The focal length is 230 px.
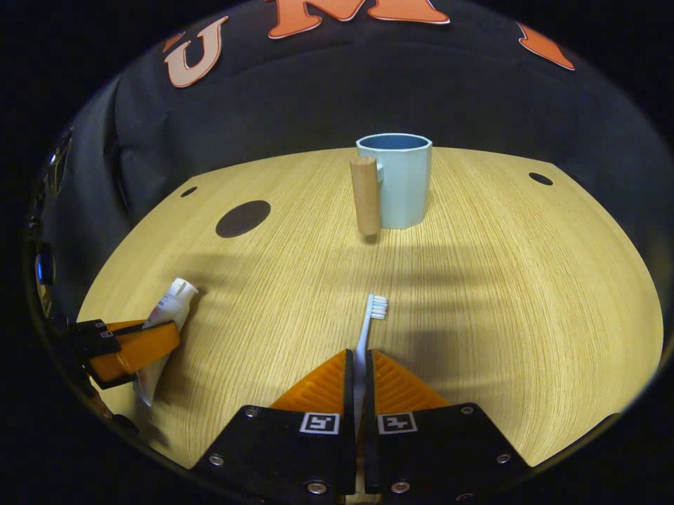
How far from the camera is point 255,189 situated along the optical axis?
39.1 cm

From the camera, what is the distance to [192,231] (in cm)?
33.1

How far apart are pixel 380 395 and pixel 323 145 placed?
1.805ft

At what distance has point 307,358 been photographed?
0.498ft

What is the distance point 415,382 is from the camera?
0.304 ft

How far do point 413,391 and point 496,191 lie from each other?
327 mm

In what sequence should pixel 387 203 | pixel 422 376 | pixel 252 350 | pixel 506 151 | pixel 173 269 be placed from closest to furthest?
pixel 422 376, pixel 252 350, pixel 387 203, pixel 173 269, pixel 506 151

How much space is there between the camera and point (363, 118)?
406mm

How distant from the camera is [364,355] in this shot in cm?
13.8

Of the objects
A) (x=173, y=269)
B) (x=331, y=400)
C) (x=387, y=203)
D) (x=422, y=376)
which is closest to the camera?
(x=331, y=400)

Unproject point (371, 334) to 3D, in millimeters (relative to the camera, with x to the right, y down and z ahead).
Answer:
(25, 71, 158)

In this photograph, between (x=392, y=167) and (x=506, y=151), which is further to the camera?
(x=506, y=151)

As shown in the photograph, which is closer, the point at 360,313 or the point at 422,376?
the point at 422,376

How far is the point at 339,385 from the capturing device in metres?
0.097

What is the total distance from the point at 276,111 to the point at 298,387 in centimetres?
57.8

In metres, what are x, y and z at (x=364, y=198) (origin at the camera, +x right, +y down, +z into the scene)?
(0.022, -0.051, 0.182)

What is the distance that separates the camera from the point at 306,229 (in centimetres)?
26.7

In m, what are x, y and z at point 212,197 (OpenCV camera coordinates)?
(-0.271, -0.135, 0.417)

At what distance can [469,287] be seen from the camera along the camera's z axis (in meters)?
0.168

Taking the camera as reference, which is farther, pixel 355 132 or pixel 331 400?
pixel 355 132

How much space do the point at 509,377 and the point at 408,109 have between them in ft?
1.690

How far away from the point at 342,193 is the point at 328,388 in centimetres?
28.1

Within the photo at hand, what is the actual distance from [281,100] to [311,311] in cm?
51.3
